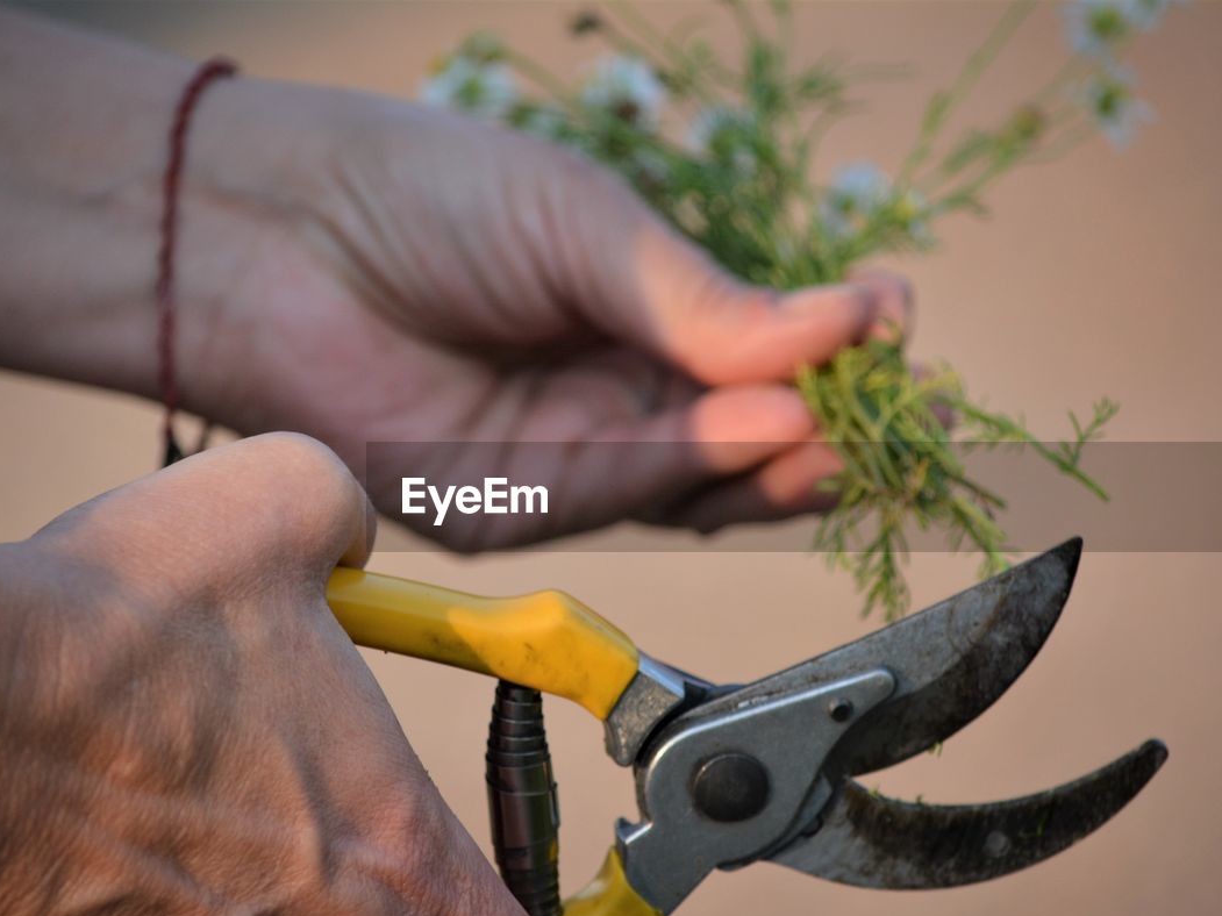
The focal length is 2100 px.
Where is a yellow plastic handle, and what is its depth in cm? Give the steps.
Position in the image: (490, 635)
Edge pixels: (327, 595), (636, 670)
Size in pixels = √((636 − 327)² + (670 − 595)²) = 318 px
Physical size ≈ 4.3 cm
Distance = focal length × physical size ÷ size in pixels = 2100 × 4.3 ÷ 318 = 28.4 cm
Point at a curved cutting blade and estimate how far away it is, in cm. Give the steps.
Position in the image: (933, 663)
Edge pixels: (683, 720), (1069, 594)
Size in pixels = √((1069 − 683)² + (720 − 594)²) = 406 px
Physical size ≈ 5.6 cm
Distance = focal length × physical size ÷ size in pixels = 2100 × 5.6 ÷ 406 = 29.0 cm
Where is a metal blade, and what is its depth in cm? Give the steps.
Position in the image: (960, 831)
Edge pixels: (770, 860), (1163, 763)
Size in pixels = √((1163 − 770)² + (860 − 763)²) = 405 px
Physical size ≈ 5.7 cm
Distance = focal length × physical size ÷ size in pixels = 2100 × 5.7 ÷ 405 = 29.6 cm
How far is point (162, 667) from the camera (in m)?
0.252
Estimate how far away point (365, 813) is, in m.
0.264
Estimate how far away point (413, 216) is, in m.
0.420
